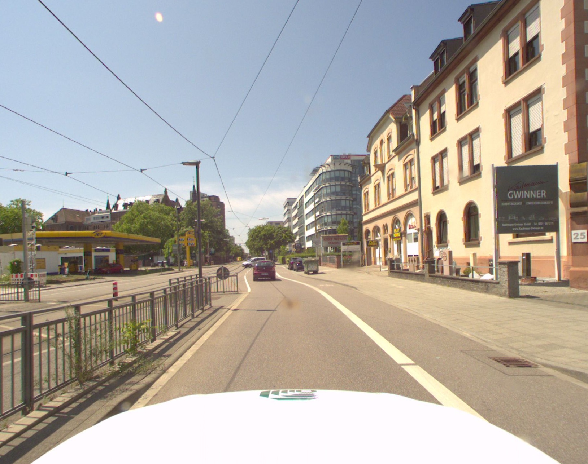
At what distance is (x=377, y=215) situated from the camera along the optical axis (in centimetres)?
3357

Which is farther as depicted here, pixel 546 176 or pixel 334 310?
pixel 546 176

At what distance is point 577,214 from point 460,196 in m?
7.78

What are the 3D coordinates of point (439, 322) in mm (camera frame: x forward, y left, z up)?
(7872, -3280, -2014)

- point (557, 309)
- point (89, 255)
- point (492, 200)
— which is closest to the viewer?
point (557, 309)

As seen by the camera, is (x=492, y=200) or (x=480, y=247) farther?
(x=480, y=247)

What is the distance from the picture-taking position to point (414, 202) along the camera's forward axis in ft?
82.3

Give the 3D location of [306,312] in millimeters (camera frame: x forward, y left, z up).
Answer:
(9585, -340, -2203)

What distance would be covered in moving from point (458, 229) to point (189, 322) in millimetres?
16170

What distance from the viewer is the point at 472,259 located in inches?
611

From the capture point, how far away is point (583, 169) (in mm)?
11595

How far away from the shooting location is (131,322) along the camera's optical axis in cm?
514

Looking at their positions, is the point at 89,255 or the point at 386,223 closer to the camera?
the point at 386,223

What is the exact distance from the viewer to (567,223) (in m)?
12.3

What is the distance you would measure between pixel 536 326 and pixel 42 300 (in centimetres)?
1811

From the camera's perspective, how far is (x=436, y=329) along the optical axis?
23.0 ft

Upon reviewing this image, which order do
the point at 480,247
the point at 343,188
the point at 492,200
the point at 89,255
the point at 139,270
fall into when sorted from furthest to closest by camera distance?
1. the point at 343,188
2. the point at 89,255
3. the point at 139,270
4. the point at 480,247
5. the point at 492,200

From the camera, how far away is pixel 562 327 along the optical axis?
6.41m

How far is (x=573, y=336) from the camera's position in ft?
19.1

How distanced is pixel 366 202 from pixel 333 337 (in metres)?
32.7

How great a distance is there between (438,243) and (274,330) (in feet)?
56.5

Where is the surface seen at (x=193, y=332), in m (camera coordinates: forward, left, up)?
(6.85, 2.03, -2.00)

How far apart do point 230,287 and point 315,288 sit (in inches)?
187
